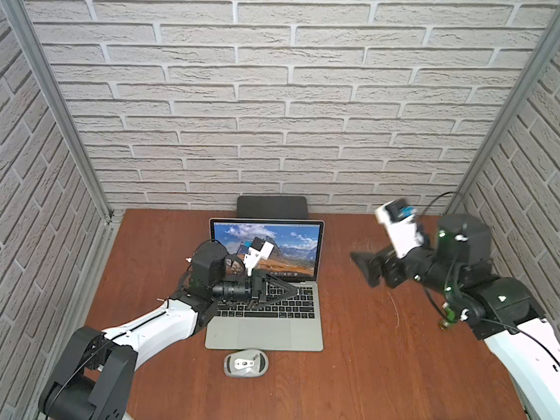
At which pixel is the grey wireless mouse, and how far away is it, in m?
(250, 362), 0.863 m
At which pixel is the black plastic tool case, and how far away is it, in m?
(248, 207), 1.186 m
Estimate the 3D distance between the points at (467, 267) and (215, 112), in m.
0.754
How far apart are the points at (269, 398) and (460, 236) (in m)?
0.578
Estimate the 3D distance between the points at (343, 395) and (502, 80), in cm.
88.4
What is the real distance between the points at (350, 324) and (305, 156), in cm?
51.3
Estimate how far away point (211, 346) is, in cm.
91.6
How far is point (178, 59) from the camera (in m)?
0.874
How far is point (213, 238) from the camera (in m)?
0.967
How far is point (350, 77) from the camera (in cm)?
90.9
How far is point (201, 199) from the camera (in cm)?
122.7
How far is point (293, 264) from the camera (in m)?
1.011
